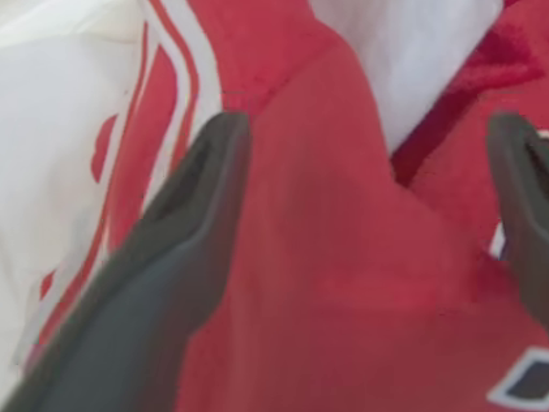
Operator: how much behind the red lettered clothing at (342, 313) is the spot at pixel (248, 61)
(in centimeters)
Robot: 2.5
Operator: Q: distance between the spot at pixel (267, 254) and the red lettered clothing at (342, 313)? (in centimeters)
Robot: 1.6
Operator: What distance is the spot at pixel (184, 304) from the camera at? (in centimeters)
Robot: 8.0
